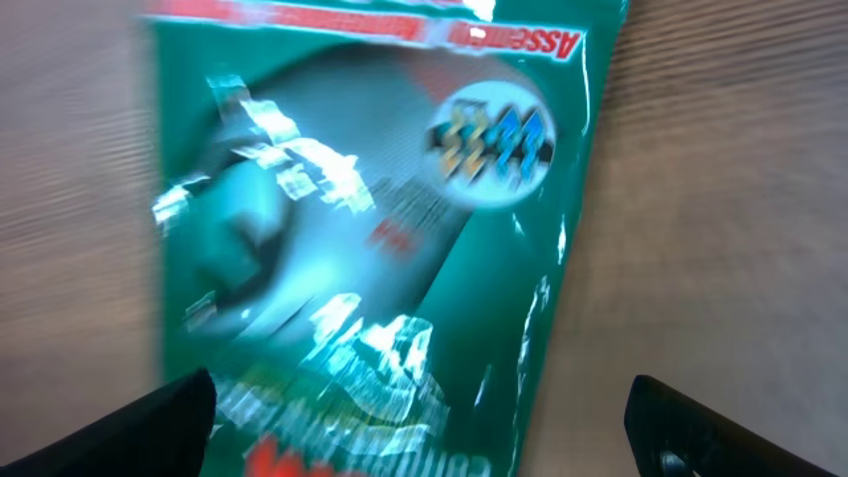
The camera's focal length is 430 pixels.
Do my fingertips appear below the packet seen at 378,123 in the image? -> yes
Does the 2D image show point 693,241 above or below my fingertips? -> above
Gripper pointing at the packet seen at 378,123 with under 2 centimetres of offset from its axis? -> no
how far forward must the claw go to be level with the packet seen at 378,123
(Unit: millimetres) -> 56
